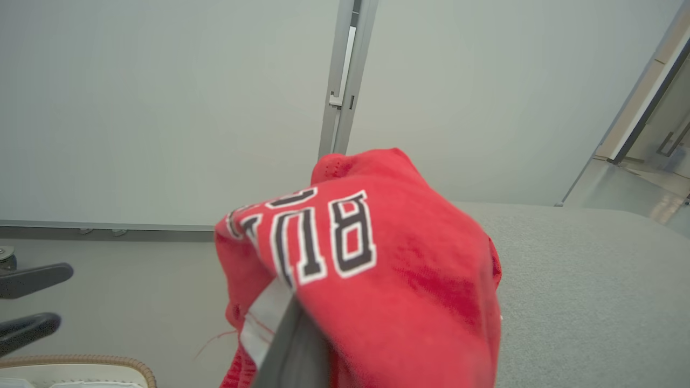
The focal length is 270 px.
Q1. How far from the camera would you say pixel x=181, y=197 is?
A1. 71.0 cm

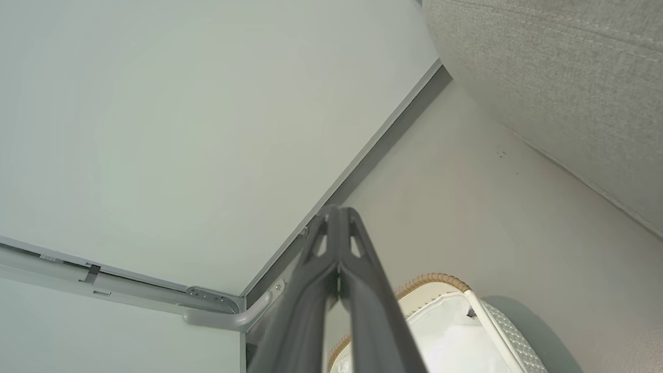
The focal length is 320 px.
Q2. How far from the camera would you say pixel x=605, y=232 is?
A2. 40.5 cm

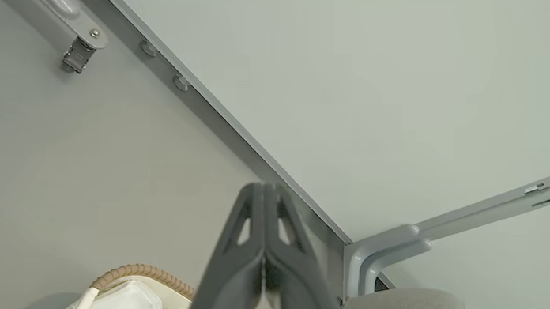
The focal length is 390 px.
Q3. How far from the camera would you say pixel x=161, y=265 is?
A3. 58.5 cm

